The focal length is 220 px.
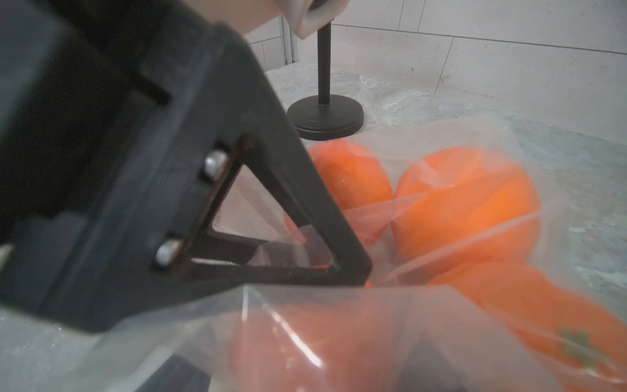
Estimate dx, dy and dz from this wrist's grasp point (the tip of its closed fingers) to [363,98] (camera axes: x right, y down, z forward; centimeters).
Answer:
(10.3, -22.8, 30.5)

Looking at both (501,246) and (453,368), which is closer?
(453,368)

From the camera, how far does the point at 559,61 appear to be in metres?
0.27

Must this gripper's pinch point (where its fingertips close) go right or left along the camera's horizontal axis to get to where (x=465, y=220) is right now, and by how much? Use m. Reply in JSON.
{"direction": "right", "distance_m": 0.079}

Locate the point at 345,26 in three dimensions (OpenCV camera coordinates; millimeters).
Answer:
(81, -338, 453)

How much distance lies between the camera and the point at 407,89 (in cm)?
41.1

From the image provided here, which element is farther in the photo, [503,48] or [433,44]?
[433,44]

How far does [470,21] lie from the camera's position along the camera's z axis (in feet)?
1.02

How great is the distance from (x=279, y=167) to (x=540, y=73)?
40.8cm

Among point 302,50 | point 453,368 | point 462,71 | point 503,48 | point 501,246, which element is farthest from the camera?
point 302,50

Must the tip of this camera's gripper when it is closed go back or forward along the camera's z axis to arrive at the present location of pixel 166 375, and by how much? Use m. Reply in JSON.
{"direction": "back", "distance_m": 0.031}

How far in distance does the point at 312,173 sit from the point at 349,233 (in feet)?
0.09

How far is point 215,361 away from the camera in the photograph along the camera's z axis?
0.239 feet

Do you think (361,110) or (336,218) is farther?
(361,110)

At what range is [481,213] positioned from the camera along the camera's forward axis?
11.0 centimetres

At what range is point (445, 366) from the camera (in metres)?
0.07

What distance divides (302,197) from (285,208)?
1.9 centimetres

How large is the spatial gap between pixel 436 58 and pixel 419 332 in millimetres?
422

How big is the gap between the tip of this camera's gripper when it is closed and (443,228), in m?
0.08

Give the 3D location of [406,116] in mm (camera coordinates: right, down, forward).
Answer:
(157, -127, 346)

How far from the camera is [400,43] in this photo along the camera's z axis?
0.39 meters

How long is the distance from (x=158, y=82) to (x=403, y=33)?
460mm

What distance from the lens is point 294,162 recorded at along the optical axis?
0.210 ft

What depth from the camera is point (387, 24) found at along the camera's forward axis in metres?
0.39

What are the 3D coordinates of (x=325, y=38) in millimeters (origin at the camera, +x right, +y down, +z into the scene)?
(22, -184, 263)

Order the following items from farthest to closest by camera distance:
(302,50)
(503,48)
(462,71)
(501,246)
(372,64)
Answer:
(302,50) → (372,64) → (462,71) → (503,48) → (501,246)

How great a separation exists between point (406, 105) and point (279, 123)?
0.38 meters
